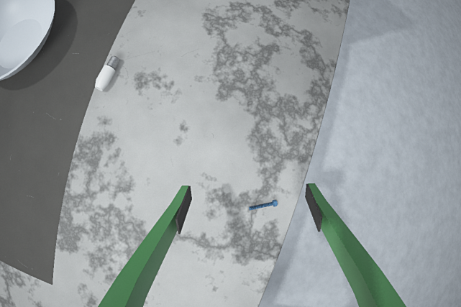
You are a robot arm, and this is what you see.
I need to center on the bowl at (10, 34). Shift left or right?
Left for the bowl at (10, 34).
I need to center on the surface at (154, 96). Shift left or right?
Left for the surface at (154, 96).
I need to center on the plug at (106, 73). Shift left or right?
Left for the plug at (106, 73).
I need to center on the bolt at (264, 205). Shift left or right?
Right for the bolt at (264, 205).
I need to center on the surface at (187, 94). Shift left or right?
Left for the surface at (187, 94).
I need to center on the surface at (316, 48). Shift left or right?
Right for the surface at (316, 48).
